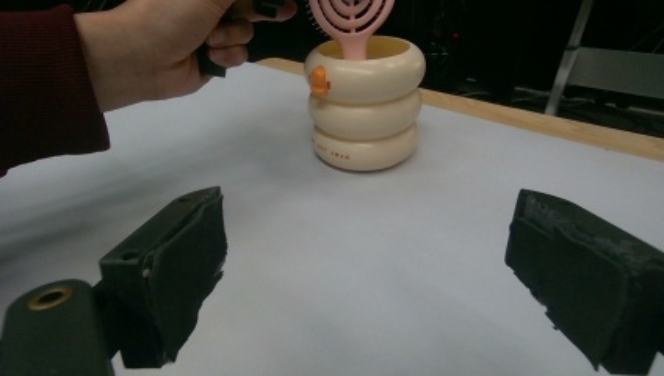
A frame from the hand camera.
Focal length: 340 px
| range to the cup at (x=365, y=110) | 27.3 centimeters. |
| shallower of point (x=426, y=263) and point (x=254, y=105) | Point (x=426, y=263). |
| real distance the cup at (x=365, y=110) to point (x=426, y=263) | 12.7 centimeters. |
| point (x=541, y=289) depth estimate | 8.0 centimeters. |
